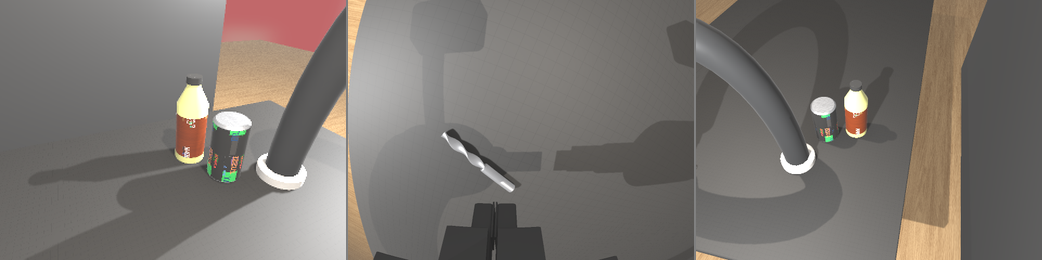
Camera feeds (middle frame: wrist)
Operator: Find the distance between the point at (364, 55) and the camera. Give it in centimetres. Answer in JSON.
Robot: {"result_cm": 11.2}
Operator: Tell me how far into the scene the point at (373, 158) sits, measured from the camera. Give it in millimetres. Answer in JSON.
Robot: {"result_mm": 152}
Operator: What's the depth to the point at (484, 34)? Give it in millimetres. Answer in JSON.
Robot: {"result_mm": 118}
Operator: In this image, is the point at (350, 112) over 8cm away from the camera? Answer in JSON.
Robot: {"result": true}
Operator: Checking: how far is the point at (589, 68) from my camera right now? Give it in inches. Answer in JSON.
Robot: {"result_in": 5.2}
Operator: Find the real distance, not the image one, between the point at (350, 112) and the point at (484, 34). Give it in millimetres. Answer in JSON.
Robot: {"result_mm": 146}
